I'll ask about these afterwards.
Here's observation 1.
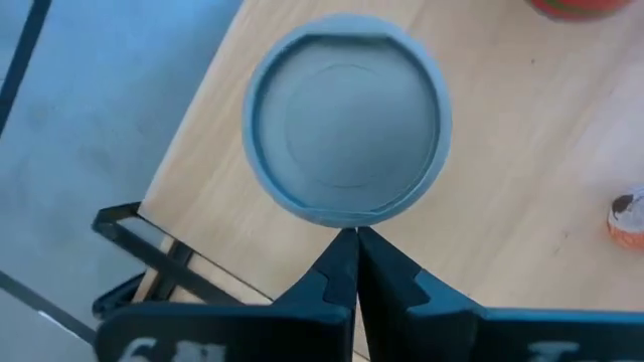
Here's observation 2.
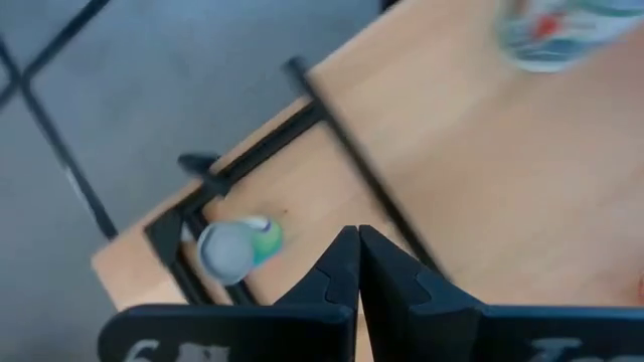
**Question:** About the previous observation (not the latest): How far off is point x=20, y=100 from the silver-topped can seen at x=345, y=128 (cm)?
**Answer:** 172.7 cm

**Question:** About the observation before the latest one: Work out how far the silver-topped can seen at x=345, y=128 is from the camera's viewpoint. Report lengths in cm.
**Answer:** 10.7 cm

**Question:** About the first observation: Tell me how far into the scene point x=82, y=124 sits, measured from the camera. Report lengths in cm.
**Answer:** 126.2 cm

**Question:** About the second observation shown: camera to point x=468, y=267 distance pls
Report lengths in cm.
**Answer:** 22.4 cm

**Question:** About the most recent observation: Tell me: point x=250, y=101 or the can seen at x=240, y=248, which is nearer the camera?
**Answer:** the can seen at x=240, y=248

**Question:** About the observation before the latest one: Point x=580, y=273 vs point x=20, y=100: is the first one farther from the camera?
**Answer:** no

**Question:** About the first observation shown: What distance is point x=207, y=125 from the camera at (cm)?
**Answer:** 18.9 cm

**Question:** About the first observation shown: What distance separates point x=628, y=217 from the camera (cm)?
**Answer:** 28.4 cm

